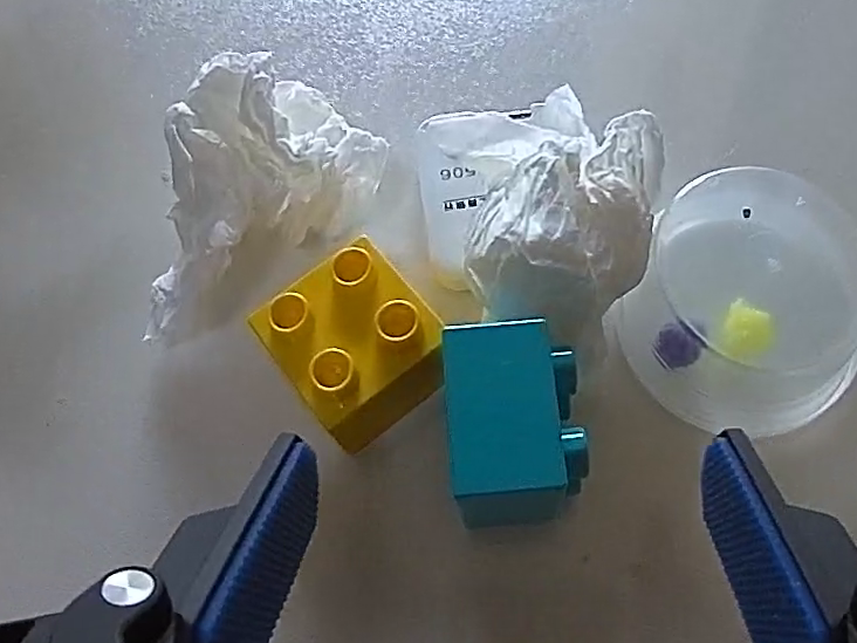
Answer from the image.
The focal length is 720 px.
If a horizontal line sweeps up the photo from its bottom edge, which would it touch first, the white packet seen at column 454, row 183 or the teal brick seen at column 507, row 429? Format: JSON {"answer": "the teal brick"}
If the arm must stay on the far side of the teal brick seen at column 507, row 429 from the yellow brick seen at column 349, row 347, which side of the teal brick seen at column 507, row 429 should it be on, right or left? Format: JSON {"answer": "right"}
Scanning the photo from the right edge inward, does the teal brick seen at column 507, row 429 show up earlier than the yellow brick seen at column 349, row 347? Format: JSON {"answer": "yes"}
